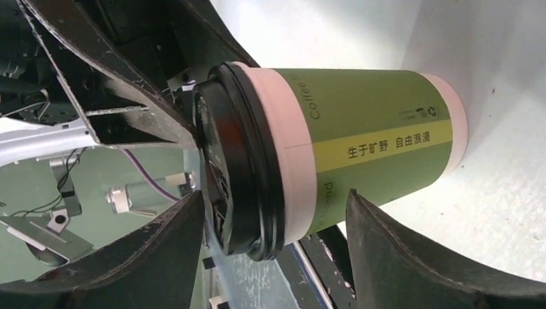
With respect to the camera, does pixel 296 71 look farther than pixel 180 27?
No

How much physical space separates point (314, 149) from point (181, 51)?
0.532ft

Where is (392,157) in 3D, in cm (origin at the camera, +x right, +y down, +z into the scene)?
(5.2, 0.2, 16.3)

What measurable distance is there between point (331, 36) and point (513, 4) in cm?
14.3

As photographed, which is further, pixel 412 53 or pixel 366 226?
pixel 412 53

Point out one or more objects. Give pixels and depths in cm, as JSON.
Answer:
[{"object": "lid", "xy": [241, 173], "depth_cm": 13.9}, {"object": "cup", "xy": [367, 151], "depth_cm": 15.5}]

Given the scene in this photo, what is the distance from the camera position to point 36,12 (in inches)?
7.33

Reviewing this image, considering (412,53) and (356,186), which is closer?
(356,186)

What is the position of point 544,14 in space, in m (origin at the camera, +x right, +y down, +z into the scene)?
(0.107, -0.055, 0.144)

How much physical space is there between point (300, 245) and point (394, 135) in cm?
26.9

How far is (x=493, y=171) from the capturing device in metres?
0.18

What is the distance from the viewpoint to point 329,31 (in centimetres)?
28.5

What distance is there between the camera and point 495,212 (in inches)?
7.08

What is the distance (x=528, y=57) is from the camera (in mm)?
153

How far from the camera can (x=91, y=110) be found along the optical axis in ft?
0.72

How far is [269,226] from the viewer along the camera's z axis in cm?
14.5

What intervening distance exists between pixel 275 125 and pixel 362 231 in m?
0.05

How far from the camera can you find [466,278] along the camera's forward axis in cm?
6.8
